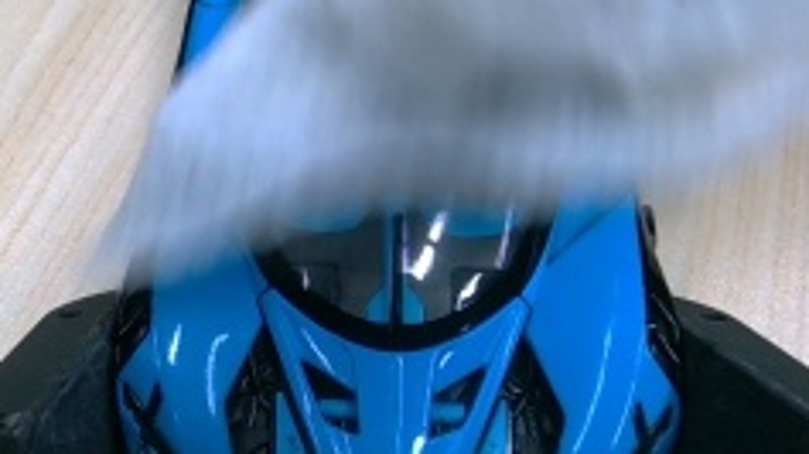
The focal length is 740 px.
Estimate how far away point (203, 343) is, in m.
0.076
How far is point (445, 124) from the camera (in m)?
0.071
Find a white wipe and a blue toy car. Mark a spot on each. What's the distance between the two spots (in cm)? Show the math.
White wipe: pixel (472, 56), depth ~ 7.6 cm
Blue toy car: pixel (397, 384), depth ~ 7.3 cm
Gap across the image ~ 3.4 cm
Depth gap = 7.6 - 7.3 = 0.3 cm
Distance = sqrt(gap across the image**2 + depth gap**2) = sqrt(3.4**2 + 0.3**2) = 3.4 cm
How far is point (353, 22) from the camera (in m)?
0.067
